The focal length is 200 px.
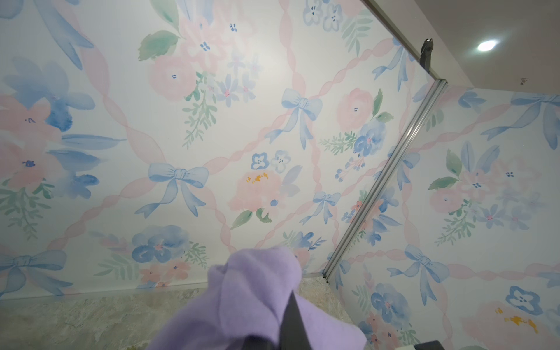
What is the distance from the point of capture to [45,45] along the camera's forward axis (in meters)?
0.33

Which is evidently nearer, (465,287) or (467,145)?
(465,287)

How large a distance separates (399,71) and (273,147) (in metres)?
0.52

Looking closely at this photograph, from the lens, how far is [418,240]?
0.74m

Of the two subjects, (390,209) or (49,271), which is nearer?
(49,271)

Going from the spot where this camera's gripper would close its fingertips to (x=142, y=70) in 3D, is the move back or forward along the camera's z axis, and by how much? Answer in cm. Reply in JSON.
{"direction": "forward", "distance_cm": 30.8}

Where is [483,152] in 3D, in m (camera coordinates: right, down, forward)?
(0.673, -0.083, 0.633)

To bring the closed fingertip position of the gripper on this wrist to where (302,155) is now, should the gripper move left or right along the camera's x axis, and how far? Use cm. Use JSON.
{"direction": "right", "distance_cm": 9.3}

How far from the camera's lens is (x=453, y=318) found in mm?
627

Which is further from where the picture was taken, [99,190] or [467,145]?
[467,145]

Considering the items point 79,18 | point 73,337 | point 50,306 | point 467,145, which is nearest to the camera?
point 79,18

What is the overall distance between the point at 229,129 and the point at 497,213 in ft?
2.69

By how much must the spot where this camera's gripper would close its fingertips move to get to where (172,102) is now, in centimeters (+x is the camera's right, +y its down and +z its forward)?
(-23.5, -21.7, 35.3)

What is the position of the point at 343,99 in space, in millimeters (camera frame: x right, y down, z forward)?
(221, -245, 641)

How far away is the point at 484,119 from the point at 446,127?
9.7cm

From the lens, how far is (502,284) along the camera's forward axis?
0.56 metres

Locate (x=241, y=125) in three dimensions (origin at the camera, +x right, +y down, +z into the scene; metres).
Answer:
(-0.094, -0.140, 0.538)

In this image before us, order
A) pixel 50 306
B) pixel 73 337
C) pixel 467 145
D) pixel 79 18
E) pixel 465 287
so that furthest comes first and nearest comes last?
1. pixel 467 145
2. pixel 465 287
3. pixel 50 306
4. pixel 73 337
5. pixel 79 18

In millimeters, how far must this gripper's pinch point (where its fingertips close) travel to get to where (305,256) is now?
891

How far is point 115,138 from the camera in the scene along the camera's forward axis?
0.43 m

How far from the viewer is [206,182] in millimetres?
564

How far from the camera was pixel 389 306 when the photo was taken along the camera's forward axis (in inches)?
31.00

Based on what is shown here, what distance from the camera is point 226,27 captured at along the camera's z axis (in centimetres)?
43.3

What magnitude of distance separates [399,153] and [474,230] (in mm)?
347

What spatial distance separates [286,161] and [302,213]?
0.24 metres

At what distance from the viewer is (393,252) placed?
2.657 ft

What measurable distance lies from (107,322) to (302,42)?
0.84m
